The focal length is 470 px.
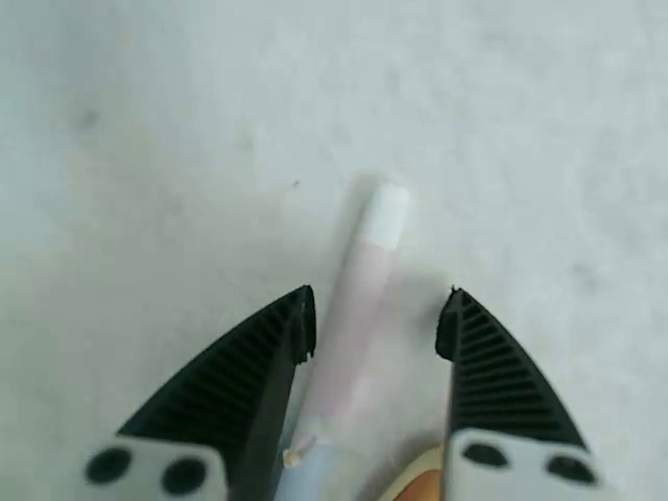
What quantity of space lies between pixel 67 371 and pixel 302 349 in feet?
0.32

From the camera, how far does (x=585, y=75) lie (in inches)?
5.00

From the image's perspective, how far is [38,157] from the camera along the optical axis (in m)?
0.15

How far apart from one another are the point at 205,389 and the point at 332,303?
0.06 meters

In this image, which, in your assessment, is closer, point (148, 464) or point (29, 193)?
point (148, 464)

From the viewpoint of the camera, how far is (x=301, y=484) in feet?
0.51

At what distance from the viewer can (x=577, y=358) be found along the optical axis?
13.9cm

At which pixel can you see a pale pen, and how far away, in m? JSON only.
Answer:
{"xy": [366, 270], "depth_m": 0.143}

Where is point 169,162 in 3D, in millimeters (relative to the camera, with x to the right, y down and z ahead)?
(-55, -28, 148)

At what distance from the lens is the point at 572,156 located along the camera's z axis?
13.2 centimetres

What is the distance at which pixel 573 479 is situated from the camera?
0.265ft

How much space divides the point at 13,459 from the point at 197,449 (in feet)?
0.47

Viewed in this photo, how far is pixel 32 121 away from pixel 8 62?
2.1 cm

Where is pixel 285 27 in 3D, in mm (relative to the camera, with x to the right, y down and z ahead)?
(-17, -64, 136)

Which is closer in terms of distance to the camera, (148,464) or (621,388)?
(148,464)

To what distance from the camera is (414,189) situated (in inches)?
5.49

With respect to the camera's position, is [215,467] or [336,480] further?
[336,480]

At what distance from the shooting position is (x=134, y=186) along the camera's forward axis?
152mm
